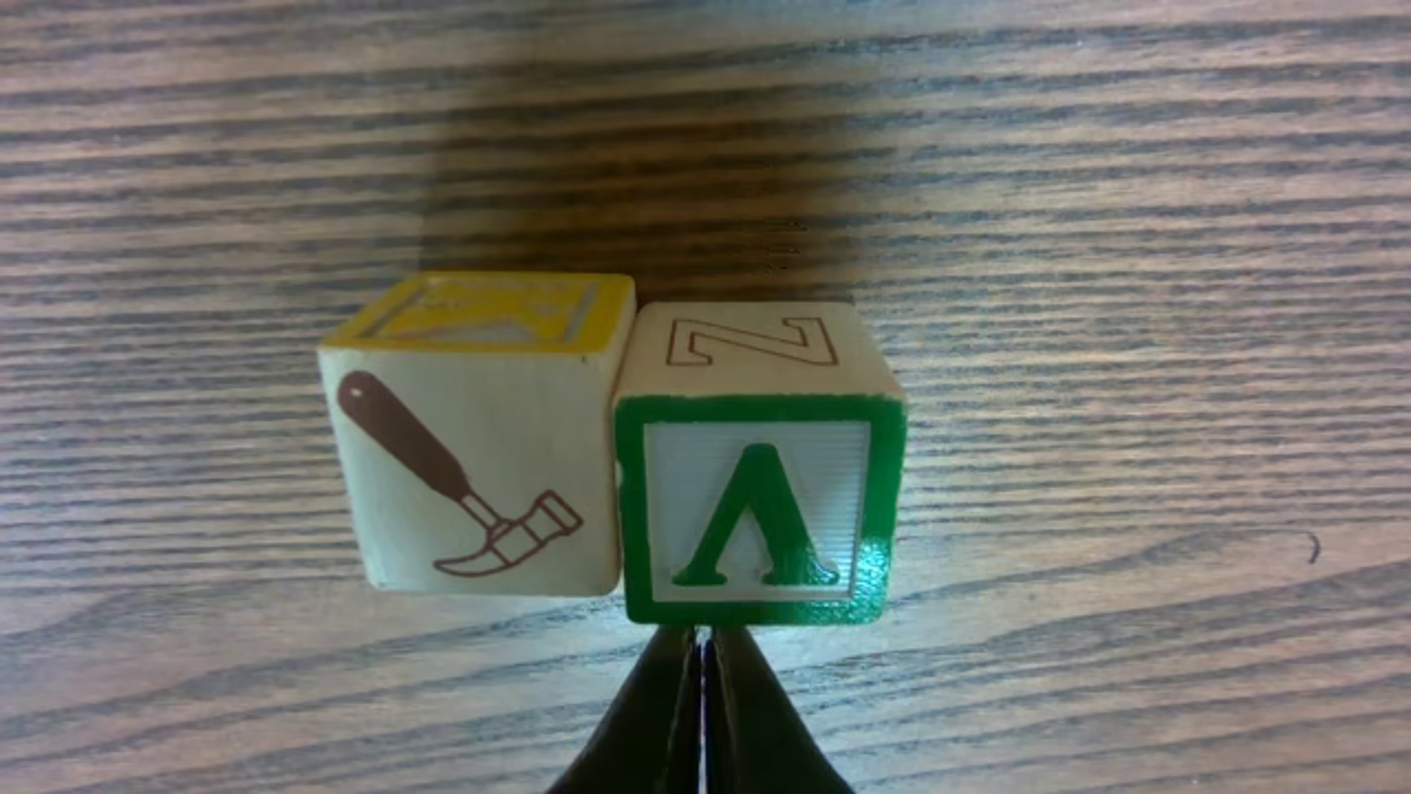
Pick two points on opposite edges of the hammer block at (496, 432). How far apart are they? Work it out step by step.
Physical span ≈ 2.9 cm
Endpoints: (334, 430), (612, 435)
Apparent span = √((612 − 334)² + (435 − 430)²) = 278 px
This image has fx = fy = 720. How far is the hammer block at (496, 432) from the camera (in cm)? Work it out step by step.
Distance = focal length × physical span ÷ apparent span = 720 × 2.9 ÷ 278 = 7.5 cm
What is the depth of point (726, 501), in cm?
7.6
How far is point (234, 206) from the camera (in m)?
0.094
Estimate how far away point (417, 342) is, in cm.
7.3
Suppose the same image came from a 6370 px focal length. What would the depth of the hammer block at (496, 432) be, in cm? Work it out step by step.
Distance = focal length × physical span ÷ apparent span = 6370 × 2.9 ÷ 278 = 66.4 cm
